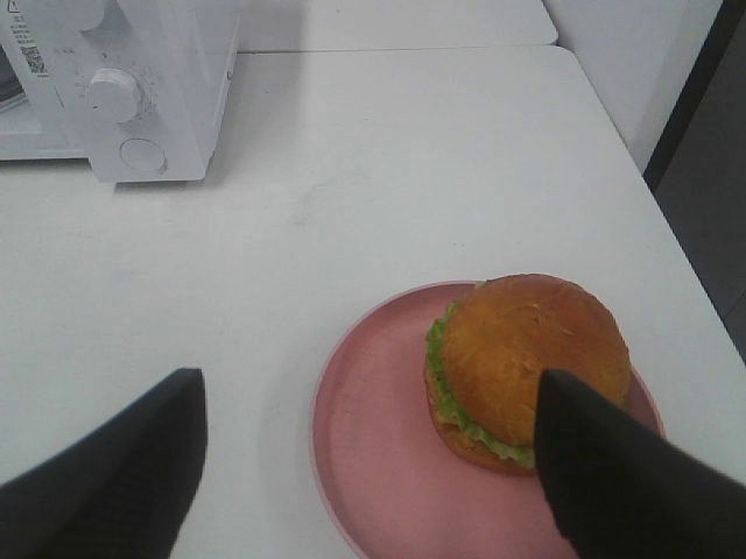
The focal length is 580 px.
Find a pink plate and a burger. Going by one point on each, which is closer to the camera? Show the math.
Pink plate: at (373, 467), depth: about 35.3 cm
Burger: at (525, 367), depth: about 29.2 cm
Compare the depths: 29.2 < 35.3
Closer to the camera: burger
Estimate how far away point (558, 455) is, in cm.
10.9
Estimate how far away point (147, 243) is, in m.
0.489
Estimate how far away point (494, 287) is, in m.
0.332
